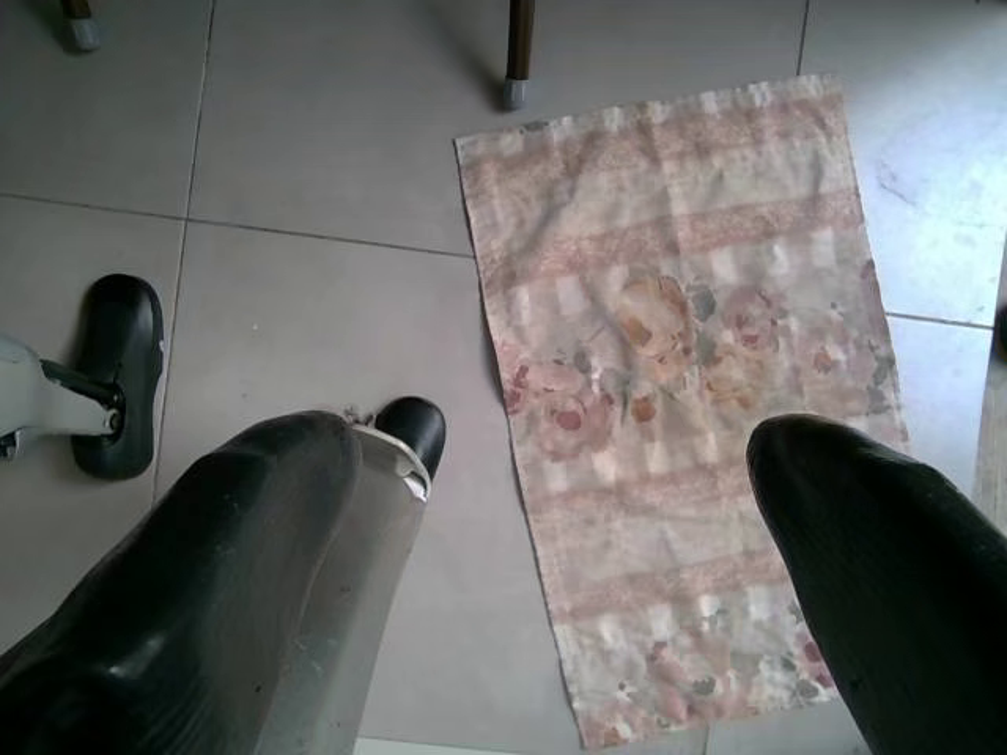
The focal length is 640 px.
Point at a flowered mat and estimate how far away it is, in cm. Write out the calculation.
Location: (693, 378)
Endpoints: (642, 104), (765, 712)
Size in pixels = sqrt((765 - 642)^2 + (712 - 104)^2) = 620 px
Real size ≈ 63.1 cm
Distance = focal length * real size / size in pixels = 640 * 63.1 / 620 = 65.1 cm
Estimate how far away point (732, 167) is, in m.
0.637
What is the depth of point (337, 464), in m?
0.096
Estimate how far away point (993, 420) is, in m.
0.666
